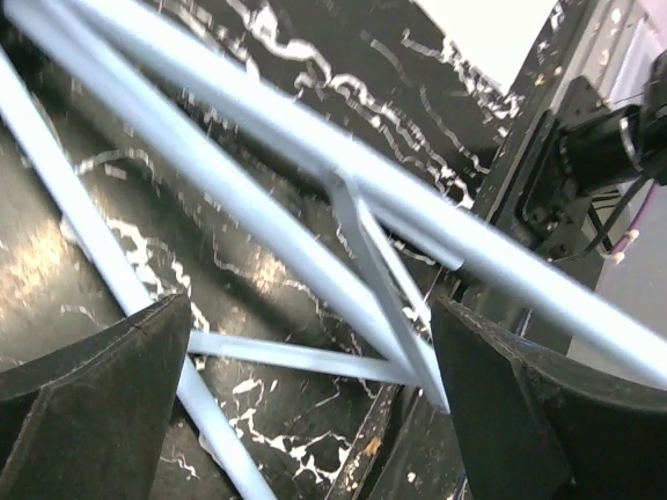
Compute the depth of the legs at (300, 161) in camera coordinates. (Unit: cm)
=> 14.8
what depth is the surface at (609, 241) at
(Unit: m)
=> 0.445
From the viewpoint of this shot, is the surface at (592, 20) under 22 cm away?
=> no
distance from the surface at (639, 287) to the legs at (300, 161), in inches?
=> 17.8
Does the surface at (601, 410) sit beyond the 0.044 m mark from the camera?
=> yes
